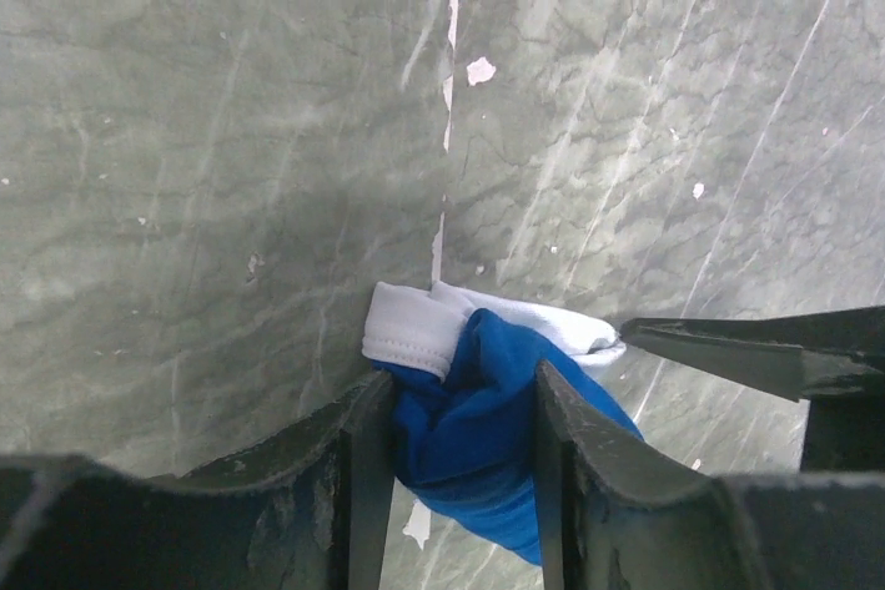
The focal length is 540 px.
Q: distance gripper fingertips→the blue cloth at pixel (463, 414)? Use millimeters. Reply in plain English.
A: Close to 20 mm.
